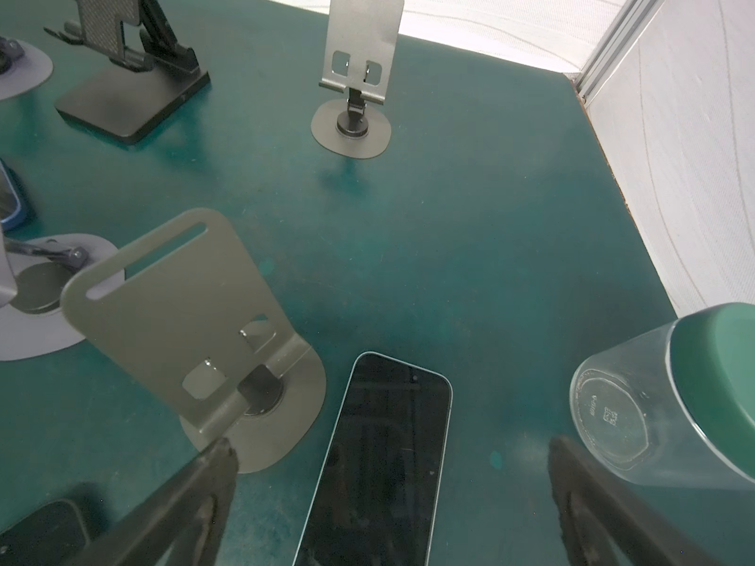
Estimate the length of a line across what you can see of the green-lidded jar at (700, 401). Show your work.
Actual span: about 9.0 cm
Edges: (700, 311), (700, 486)
Span in the image = 486 - 311 = 175 px
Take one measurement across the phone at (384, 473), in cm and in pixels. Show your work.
Actual span: about 7.2 cm
Edges: (326, 456), (438, 489)
Span in the image = sqrt((438 - 326)^2 + (489 - 456)^2) = 117 px
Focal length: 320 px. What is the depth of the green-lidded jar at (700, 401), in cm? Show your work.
Depth = focal length * actual span / span in the image = 320 * 9.0 / 175 = 16.5 cm
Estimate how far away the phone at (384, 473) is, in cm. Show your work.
Depth = focal length * actual span / span in the image = 320 * 7.2 / 117 = 19.7 cm
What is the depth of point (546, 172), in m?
0.379
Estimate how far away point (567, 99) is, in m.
0.474
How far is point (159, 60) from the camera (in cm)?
31.7
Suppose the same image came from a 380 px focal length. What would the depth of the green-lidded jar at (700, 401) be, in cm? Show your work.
Depth = focal length * actual span / span in the image = 380 * 9.0 / 175 = 19.5 cm
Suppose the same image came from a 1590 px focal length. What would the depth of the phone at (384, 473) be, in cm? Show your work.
Depth = focal length * actual span / span in the image = 1590 * 7.2 / 117 = 97.8 cm
